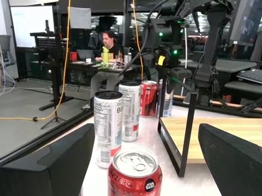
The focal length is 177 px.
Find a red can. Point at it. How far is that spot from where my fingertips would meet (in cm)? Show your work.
Where the fingertips would meet: pixel (145, 130), depth ≈ 11.0 cm
Red can: pixel (135, 174), depth ≈ 20.8 cm
Ahead = object depth - fingertip depth = 20.8 - 11.0 = 9.8 cm
Right of the fingertips ≈ -0.3 cm
Down from the fingertips ≈ 7.0 cm
Distance = √(ahead² + right² + down²) = √(9.8² + (-0.3)² + 7.0²) = 12.0 cm
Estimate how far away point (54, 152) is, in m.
0.068
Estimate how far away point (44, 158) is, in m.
0.063
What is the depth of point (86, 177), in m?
0.350
